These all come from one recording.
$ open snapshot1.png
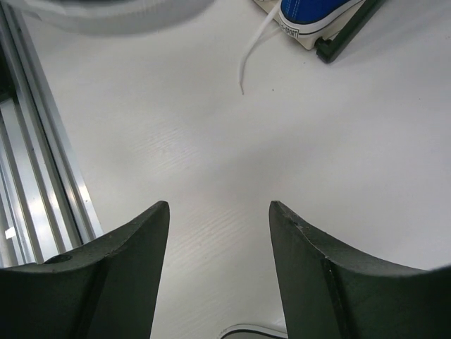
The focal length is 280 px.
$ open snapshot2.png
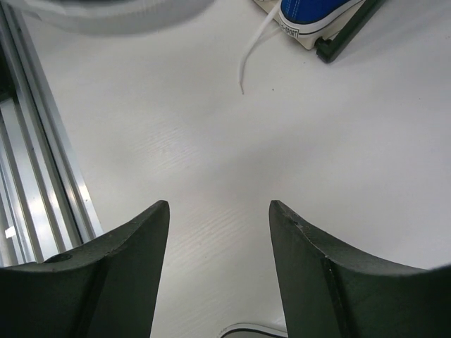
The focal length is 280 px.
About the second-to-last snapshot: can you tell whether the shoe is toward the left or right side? right
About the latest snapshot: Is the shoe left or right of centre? right
